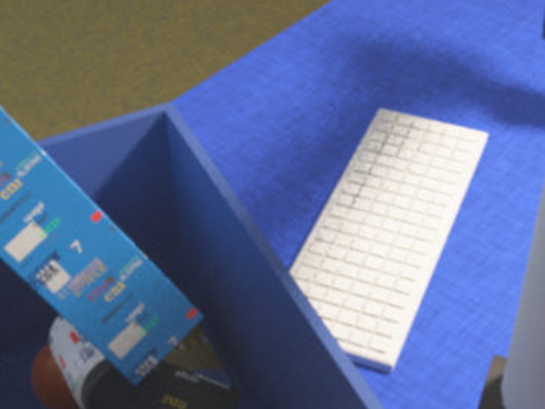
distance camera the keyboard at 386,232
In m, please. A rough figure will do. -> 1.01 m
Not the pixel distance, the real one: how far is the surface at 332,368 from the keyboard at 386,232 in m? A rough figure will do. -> 0.38 m
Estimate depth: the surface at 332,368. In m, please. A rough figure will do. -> 0.65 m
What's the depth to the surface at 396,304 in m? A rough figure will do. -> 0.94 m
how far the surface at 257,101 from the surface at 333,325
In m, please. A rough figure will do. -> 0.37 m
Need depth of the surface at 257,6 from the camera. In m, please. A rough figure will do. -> 2.65 m
